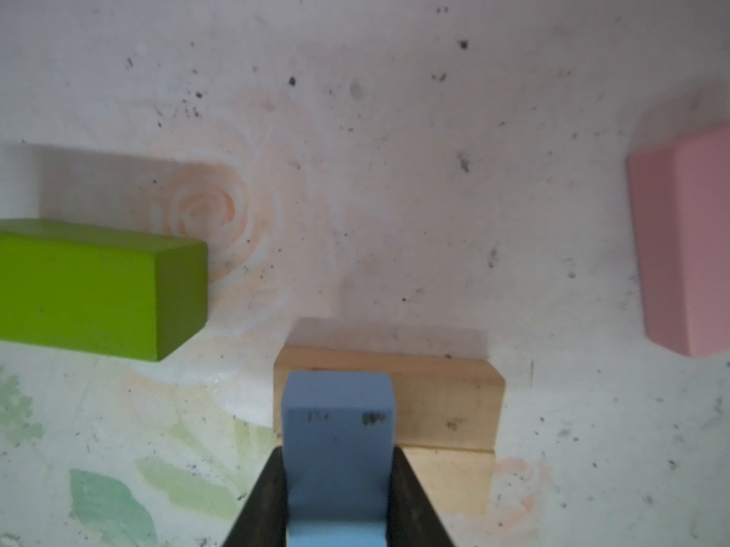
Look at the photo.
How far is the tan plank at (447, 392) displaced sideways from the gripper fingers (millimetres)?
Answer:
37 mm right
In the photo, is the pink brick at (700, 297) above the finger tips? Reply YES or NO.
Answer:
YES
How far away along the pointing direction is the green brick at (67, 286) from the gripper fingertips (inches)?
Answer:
0.4 in
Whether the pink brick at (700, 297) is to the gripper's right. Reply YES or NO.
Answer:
YES
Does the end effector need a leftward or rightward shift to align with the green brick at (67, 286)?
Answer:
left
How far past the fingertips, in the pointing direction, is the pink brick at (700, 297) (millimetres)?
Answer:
16 mm
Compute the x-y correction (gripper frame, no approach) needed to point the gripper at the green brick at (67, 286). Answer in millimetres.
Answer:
69 mm left, then 52 mm up
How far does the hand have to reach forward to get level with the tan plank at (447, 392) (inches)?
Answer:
0.5 in
